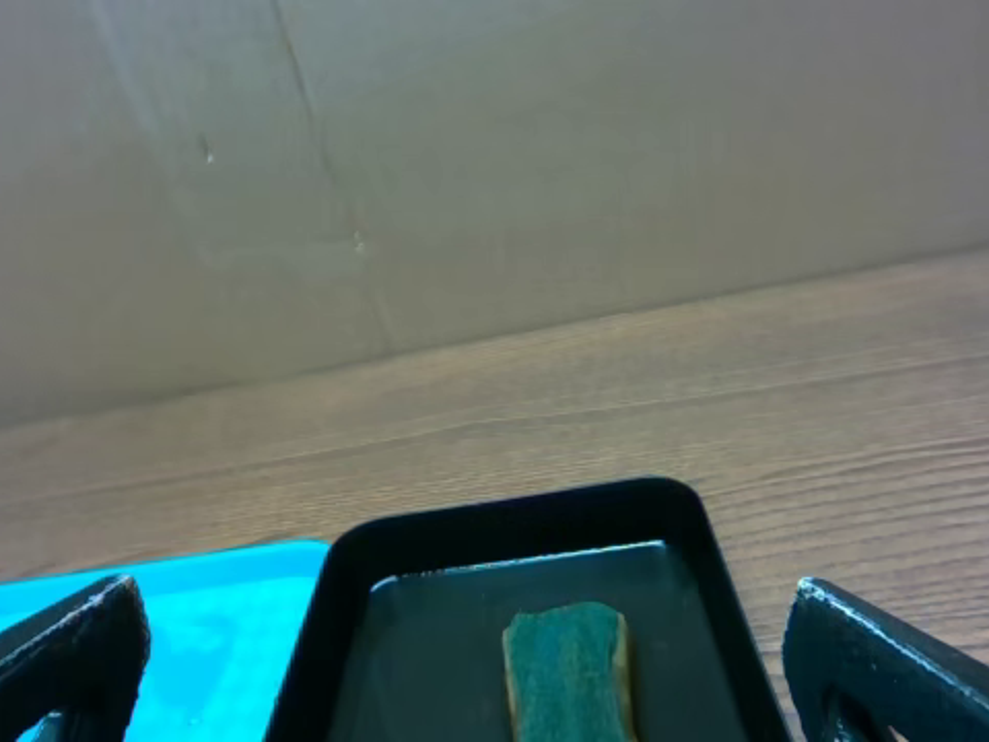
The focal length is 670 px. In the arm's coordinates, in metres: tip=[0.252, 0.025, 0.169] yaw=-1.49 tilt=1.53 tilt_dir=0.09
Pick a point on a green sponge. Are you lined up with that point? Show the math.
Green sponge: at (565, 642)
Where the gripper would land if lowered vertically: below the picture
Gap right in the picture ≈ 0.005 m
Gap up in the picture ≈ 0.121 m
Picture right, in the arm's axes = (cos(yaw), sin(yaw)) = (cos(-1.49), sin(-1.49)) = (0.081, -0.997)
Picture up, in the arm's axes = (-sin(yaw), cos(yaw)) = (0.997, 0.081)
Move = gap right × picture right + gap up × picture up = 0.005 × (0.081, -0.997) + 0.121 × (0.997, 0.081) = (0.121, 0.005) m
Goal = tip + move = (0.252, 0.025) + (0.121, 0.005) = (0.373, 0.030) m
Length of the move = √(0.121² + 0.005²) = 0.121 m
Lined up (within 0.02 m)? 0.121 ≥ 0.02, so no
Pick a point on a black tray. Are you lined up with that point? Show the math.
Black tray: at (433, 576)
Where the gripper would land if lowered vertically: below the picture
Gap right in the picture ≈ -0.061 m
Gap up in the picture ≈ 0.202 m
Picture right, in the arm's axes = (cos(yaw), sin(yaw)) = (cos(-1.49), sin(-1.49)) = (0.081, -0.997)
Picture up, in the arm's axes = (-sin(yaw), cos(yaw)) = (0.997, 0.081)
Move = gap right × picture right + gap up × picture up = -0.061 × (0.081, -0.997) + 0.202 × (0.997, 0.081) = (0.196, 0.077) m
Goal = tip + move = (0.252, 0.025) + (0.196, 0.077) = (0.448, 0.102) m
Length of the move = √(0.196² + 0.077²) = 0.211 m
Lined up (within 0.02 m)? 0.211 ≥ 0.02, so no
